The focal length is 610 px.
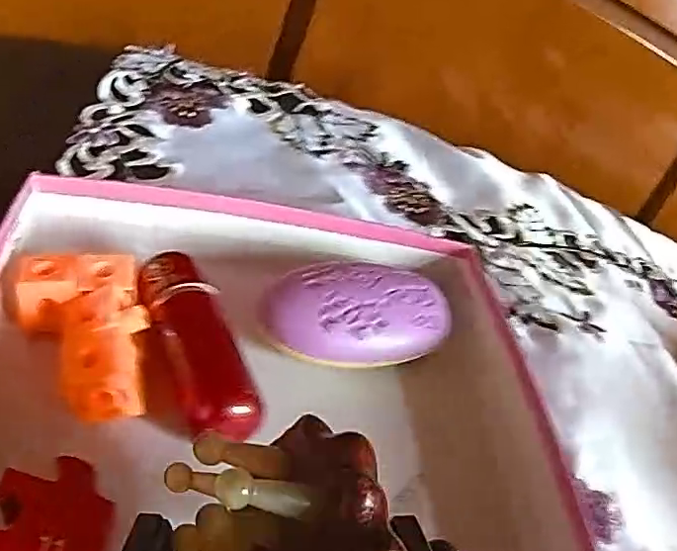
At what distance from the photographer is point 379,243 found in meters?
0.256

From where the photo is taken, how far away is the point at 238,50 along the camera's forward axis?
44.8cm

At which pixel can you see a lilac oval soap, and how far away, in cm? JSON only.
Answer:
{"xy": [356, 314], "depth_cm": 20.8}

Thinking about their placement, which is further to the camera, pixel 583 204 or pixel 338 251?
pixel 583 204

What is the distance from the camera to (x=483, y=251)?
0.331 metres

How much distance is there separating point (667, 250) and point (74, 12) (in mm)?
522

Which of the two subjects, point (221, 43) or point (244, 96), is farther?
point (221, 43)

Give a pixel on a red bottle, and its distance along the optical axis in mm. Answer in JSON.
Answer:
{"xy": [201, 358], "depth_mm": 177}

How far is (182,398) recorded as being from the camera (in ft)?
0.556

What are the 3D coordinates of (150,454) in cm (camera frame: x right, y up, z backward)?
(-5.5, -5.2, -16.7)

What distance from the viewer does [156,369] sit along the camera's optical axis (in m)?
0.185

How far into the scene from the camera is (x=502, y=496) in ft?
0.653

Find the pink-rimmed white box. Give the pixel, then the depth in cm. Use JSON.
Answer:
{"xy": [537, 413], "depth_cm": 20.1}

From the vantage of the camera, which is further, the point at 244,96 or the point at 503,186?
the point at 503,186

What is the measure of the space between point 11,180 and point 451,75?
1.135 ft

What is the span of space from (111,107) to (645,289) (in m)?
0.369

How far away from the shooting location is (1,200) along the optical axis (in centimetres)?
23.9

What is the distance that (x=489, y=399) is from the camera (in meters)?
0.224

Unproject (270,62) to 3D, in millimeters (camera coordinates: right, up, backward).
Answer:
(-50, 169, -457)

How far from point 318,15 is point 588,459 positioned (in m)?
0.358
